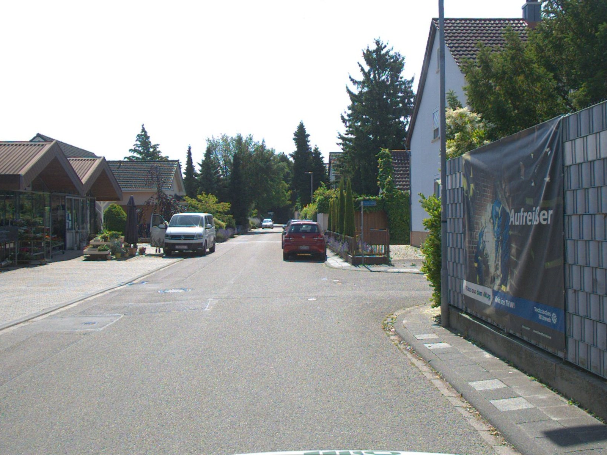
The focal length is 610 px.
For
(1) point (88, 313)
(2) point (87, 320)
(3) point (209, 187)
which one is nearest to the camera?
(2) point (87, 320)

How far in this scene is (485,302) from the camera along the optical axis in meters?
7.48

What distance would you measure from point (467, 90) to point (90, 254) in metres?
20.0

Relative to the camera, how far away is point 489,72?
10.2 metres

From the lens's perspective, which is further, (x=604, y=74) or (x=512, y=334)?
(x=604, y=74)

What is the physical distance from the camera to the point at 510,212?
6493mm

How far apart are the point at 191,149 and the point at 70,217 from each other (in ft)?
122

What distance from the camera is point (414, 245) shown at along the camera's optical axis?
30888 millimetres

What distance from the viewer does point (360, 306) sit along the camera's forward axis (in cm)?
1099

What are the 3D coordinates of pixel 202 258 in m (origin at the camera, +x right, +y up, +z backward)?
(-4.35, -1.28, -26.48)

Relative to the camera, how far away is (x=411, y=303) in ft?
37.5

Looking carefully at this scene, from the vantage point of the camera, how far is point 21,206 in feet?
84.6

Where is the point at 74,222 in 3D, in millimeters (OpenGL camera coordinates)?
(-11652, 262, -31504)

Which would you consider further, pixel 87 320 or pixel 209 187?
pixel 209 187

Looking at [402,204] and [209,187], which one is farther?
[209,187]

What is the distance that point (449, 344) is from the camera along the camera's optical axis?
7482 mm

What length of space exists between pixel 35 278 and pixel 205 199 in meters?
37.3

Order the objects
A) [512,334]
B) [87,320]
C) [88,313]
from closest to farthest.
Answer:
[512,334]
[87,320]
[88,313]

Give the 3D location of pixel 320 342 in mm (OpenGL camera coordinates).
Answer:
(223, -1412, -7903)

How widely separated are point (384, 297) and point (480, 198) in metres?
5.09

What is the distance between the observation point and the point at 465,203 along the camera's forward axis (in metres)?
8.32

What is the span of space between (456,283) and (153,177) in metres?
37.2

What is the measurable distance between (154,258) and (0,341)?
18754mm
